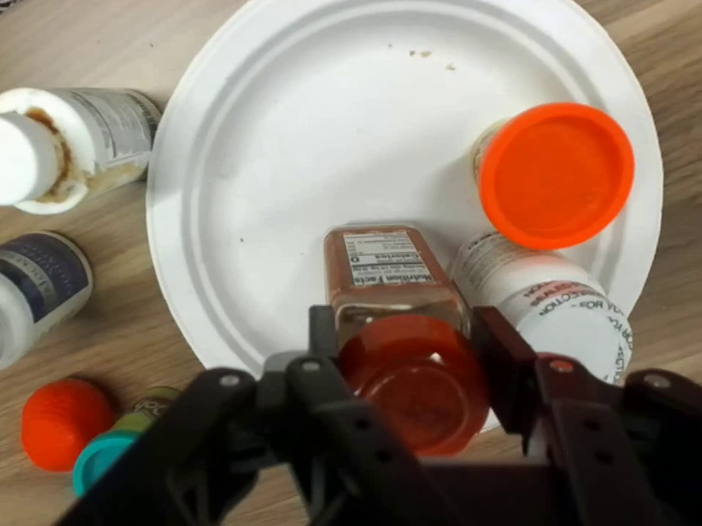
Which one is closer up, the squat orange-lidded tub near (556, 175) or the round white plate near (290, 154)?
[a] the squat orange-lidded tub
[b] the round white plate
[a] the squat orange-lidded tub
Between pixel (262, 486) and the red-capped bottle near (389, 272), what's the distance?
[a] 44.6 cm
[b] 70.1 cm
[c] 18.1 cm
[d] 28.4 cm
[c] 18.1 cm
Depth reading at pixel (262, 486)?
[a] 56.5 cm
[b] 200.2 cm
[c] 106.4 cm
[d] 30.0 cm
[d] 30.0 cm
When you look at this picture and think about how far things are from the camera, which would you say is nearer, the red-capped bottle near (389, 272) or the glossy red cap near (414, 391)?
[a] the red-capped bottle
[b] the glossy red cap
[b] the glossy red cap
